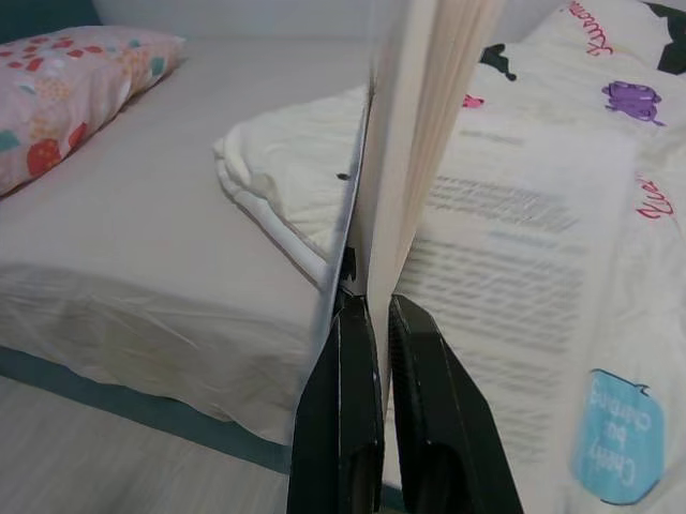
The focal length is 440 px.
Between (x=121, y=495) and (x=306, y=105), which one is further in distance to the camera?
(x=121, y=495)

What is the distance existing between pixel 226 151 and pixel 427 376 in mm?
514

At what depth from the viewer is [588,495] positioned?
1.020 ft

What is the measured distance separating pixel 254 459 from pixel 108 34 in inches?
35.69

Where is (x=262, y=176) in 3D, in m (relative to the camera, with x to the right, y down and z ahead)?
(-0.088, -0.092, 0.492)

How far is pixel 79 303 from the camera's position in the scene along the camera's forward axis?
0.544 metres

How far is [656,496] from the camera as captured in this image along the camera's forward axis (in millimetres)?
308

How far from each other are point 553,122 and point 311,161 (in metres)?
0.356

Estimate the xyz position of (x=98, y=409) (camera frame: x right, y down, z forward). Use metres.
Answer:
(-0.493, 0.305, 0.902)

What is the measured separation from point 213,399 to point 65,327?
226mm

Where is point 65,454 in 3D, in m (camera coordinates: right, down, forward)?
(-0.521, 0.369, 0.846)

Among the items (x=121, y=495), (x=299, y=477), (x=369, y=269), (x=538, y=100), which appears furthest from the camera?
(x=121, y=495)

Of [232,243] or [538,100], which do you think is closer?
[232,243]

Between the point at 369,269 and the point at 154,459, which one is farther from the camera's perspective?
the point at 154,459

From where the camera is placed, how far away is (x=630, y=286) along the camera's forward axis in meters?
0.402

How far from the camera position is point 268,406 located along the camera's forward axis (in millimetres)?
517

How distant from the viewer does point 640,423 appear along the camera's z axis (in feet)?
1.076

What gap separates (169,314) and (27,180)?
43.5 cm

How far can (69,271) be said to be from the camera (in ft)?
1.754

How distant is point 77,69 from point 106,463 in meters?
0.733

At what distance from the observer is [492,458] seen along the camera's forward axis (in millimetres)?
65

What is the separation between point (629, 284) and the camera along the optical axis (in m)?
0.404

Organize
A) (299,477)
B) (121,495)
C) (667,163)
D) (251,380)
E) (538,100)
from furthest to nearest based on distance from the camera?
(121,495) > (538,100) > (667,163) > (251,380) > (299,477)
